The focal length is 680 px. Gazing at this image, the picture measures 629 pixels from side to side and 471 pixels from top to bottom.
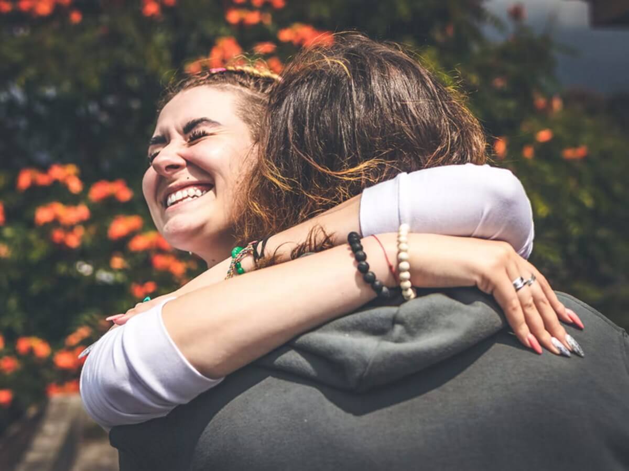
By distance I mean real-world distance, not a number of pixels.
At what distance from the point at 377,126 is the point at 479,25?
13.3 feet

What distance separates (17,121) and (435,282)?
448cm

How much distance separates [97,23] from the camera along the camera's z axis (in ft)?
15.0

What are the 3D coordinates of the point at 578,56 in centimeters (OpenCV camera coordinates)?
(197, -134, 504)

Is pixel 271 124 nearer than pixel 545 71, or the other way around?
pixel 271 124

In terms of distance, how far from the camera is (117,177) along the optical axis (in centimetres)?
467

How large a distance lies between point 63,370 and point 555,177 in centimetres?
332

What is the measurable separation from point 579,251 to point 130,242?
2.97m

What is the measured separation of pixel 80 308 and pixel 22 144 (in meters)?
1.38

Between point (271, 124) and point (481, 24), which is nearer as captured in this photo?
point (271, 124)

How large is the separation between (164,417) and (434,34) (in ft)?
13.5

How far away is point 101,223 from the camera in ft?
13.9

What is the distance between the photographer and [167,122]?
6.07 ft

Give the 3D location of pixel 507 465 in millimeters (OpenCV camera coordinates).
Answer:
(306, 365, 1071)

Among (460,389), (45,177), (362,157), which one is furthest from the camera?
(45,177)

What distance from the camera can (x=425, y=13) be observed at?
4652 mm

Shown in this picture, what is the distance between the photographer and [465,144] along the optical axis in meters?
1.48

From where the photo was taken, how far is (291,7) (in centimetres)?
456

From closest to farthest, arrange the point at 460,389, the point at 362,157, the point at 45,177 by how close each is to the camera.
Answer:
the point at 460,389 < the point at 362,157 < the point at 45,177

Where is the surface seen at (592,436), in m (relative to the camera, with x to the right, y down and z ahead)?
(0.45, 0.32, 1.09)

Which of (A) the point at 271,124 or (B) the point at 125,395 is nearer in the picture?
(B) the point at 125,395

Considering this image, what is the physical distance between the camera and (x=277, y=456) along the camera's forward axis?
1.10 metres

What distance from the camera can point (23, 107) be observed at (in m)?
4.81
